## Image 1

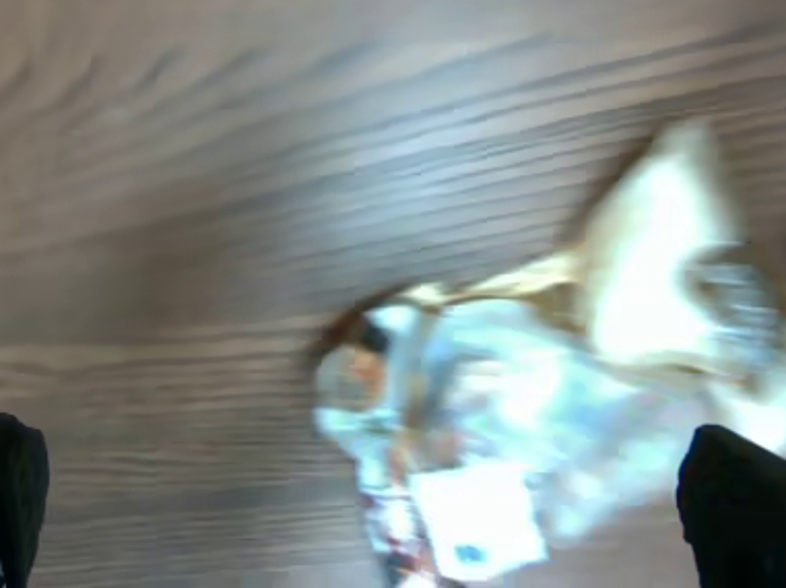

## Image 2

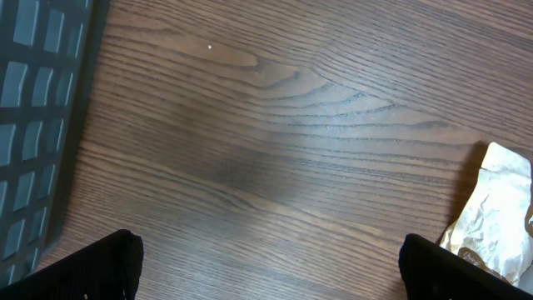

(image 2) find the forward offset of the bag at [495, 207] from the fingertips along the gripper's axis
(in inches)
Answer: 5.0 inches
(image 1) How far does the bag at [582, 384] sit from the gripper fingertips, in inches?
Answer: 8.0 inches
